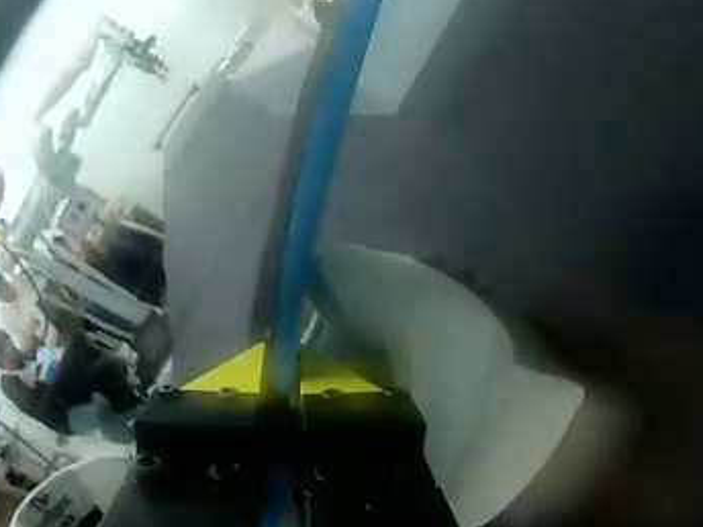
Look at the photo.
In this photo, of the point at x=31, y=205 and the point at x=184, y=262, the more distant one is the point at x=31, y=205.
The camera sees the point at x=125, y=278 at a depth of 11.3 feet.
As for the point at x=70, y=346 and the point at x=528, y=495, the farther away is the point at x=70, y=346.
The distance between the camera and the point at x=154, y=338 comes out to 6.2 feet.
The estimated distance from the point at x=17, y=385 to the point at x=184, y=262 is 6.3 feet.
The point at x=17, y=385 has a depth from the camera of 5.7 feet.
